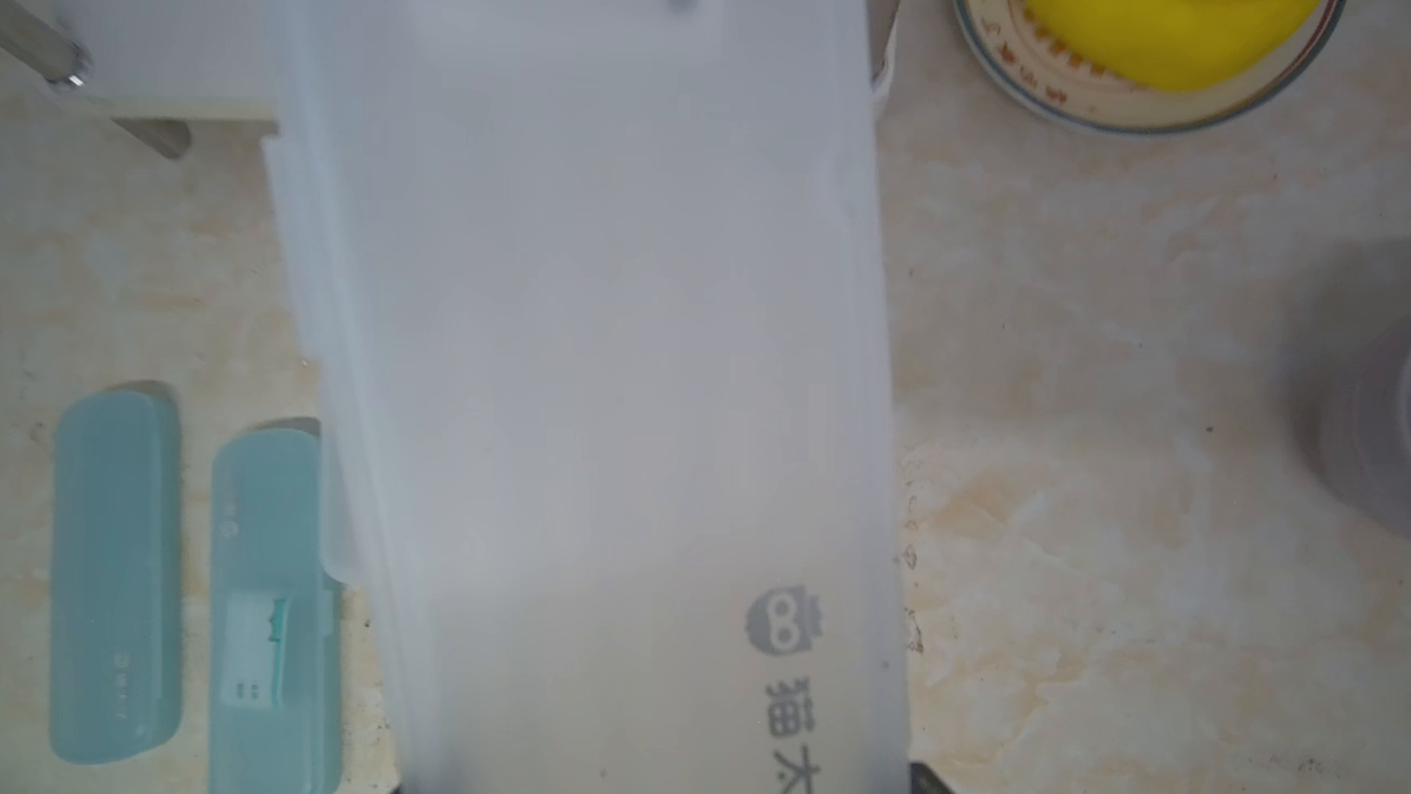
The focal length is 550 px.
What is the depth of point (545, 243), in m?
0.067
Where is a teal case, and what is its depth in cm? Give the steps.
Position in the image: (276, 595)
Endpoints: (211, 625), (336, 625)
Size in the image = 336 − 211 = 125 px
Physical size ≈ 7.9 cm
Distance from the camera = focal length × physical size ÷ size in the image = 550 × 7.9 ÷ 125 = 34.8 cm
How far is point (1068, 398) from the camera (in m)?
0.301
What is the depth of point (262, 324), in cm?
36.6
